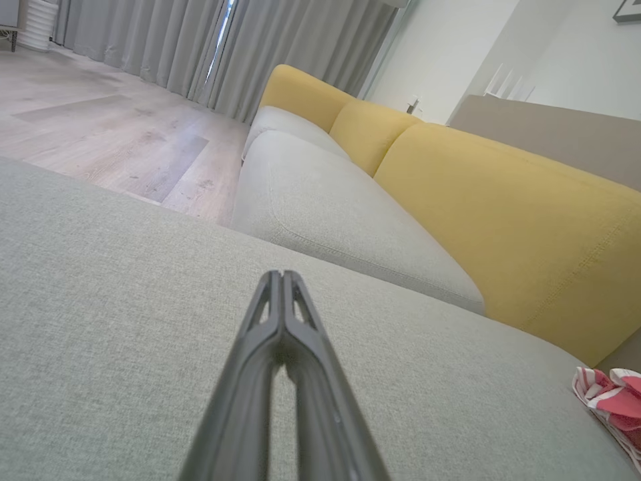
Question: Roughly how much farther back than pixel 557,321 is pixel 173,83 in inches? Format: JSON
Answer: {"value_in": 92.8}

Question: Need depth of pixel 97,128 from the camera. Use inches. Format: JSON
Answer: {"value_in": 58.0}

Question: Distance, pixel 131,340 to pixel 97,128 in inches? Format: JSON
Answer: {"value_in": 67.6}

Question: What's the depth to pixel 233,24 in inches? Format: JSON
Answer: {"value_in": 118.7}

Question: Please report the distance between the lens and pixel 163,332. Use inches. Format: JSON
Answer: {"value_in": 8.1}

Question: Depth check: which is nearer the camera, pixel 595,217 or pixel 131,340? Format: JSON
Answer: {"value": "pixel 131,340"}

